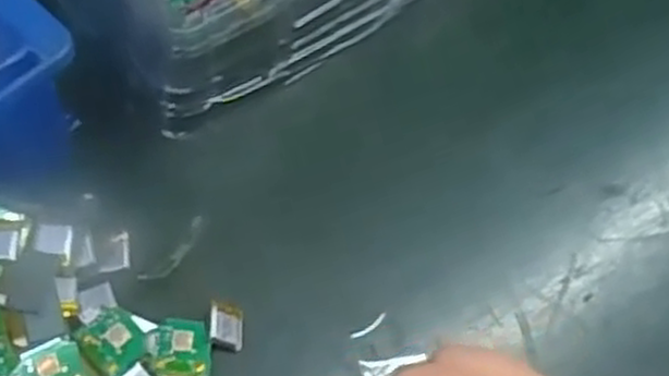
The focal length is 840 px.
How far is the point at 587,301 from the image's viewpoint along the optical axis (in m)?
0.338

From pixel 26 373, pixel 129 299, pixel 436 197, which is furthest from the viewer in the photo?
pixel 436 197

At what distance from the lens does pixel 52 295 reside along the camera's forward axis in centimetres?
29.6

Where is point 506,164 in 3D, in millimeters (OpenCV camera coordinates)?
(76, -11, 373)

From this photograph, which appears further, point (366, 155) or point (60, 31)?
point (366, 155)

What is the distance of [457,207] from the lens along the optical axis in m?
0.360

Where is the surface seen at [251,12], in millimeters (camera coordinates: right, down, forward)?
(-32, -67, 314)

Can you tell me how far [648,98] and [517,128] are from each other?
0.220ft

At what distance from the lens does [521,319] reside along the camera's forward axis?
33.1 cm

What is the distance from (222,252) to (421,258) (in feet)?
0.263

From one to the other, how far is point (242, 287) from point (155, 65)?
0.301 ft

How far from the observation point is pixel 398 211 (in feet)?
1.168

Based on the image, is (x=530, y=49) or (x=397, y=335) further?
(x=530, y=49)

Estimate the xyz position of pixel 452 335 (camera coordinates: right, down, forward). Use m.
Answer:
(0.045, 0.056, 0.325)

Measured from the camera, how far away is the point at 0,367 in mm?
281

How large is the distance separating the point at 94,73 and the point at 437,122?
0.501 feet

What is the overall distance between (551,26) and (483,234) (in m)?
0.124

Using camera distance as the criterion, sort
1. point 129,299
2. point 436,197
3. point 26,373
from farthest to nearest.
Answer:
1. point 436,197
2. point 129,299
3. point 26,373

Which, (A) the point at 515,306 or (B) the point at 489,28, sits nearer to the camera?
(A) the point at 515,306

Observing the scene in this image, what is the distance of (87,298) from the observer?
308 millimetres

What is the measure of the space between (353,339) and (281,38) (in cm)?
12.0

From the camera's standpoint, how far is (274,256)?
337 millimetres

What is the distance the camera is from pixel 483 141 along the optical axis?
14.86 inches
